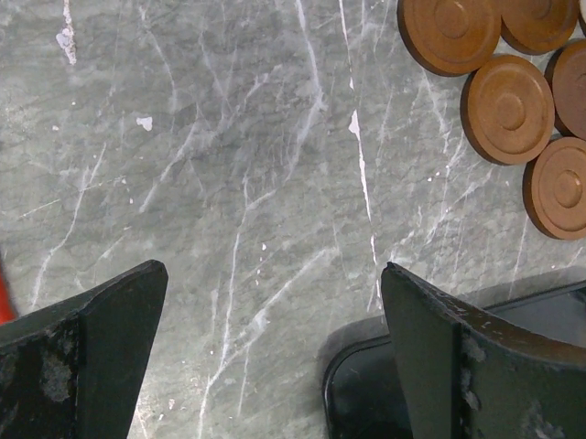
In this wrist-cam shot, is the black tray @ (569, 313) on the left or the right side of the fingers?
Right
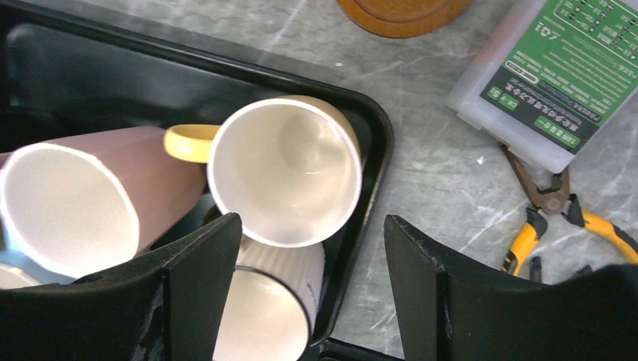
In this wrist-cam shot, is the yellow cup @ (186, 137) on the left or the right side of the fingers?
Left
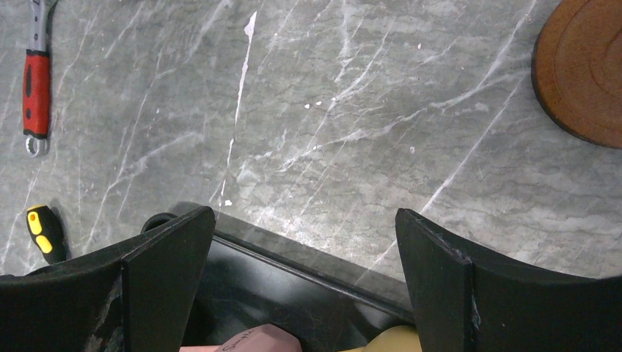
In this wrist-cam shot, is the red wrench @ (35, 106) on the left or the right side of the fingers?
Left
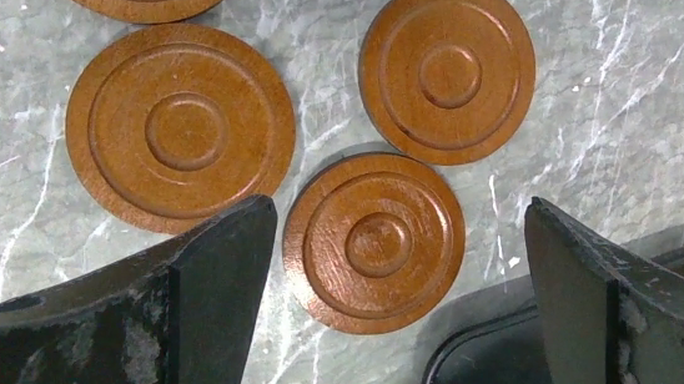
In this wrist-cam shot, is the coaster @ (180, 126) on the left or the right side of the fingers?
Left
